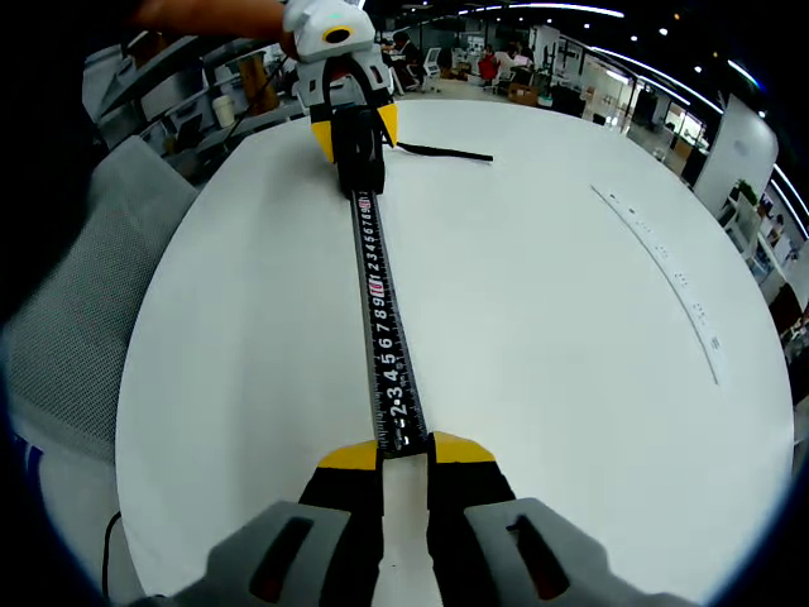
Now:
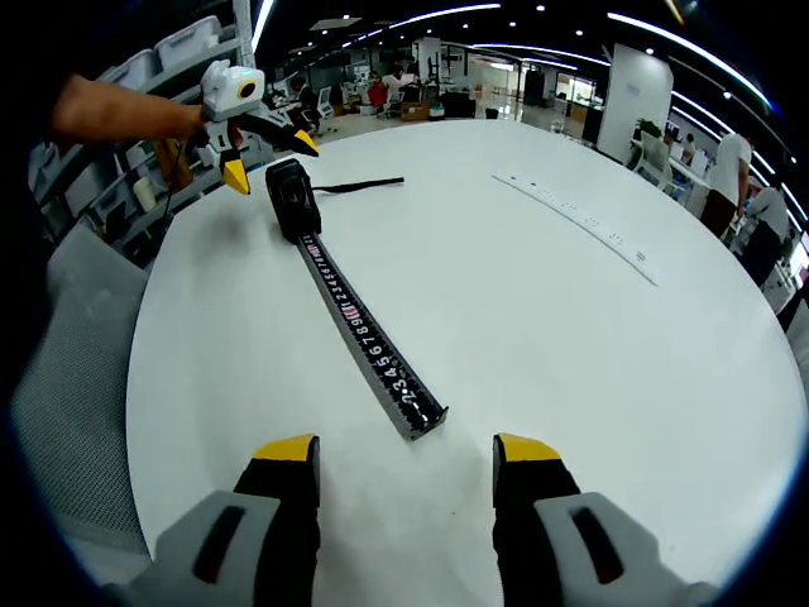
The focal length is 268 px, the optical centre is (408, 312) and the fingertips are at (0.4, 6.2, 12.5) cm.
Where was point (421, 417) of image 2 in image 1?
[401, 439]
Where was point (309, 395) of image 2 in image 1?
[303, 371]
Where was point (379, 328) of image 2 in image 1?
[399, 320]
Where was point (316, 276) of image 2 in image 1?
[357, 237]
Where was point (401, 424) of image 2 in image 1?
[378, 438]
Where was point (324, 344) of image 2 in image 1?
[341, 315]
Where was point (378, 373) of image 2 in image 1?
[377, 371]
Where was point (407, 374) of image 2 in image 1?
[407, 385]
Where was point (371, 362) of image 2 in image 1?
[375, 354]
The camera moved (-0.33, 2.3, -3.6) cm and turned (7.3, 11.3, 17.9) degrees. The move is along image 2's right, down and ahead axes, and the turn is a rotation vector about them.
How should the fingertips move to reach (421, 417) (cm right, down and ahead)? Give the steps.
Match in image 1: (401, 439)
Lens distortion: too large to triangulate
Estimated depth ≈ 13.9 cm
Right of the camera ≈ 0.7 cm
Down from the camera ≈ 5.7 cm
From the fingertips = (right, down, depth) - fingertips = (0.7, 5.7, 13.9) - (0.4, 6.2, 12.5) = (0.3, -0.5, 1.4) cm
Between the fingers? maybe
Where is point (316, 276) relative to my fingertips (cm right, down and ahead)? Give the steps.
Match in image 1: (357, 237)
Lens distortion: too large to triangulate
Estimated depth ≈ 23.1 cm
Right of the camera ≈ -8.4 cm
Down from the camera ≈ -3.3 cm
From the fingertips = (right, down, depth) - fingertips = (-8.4, -3.3, 23.1) - (0.4, 6.2, 12.5) = (-8.8, -9.5, 10.6) cm
Between the fingers? no
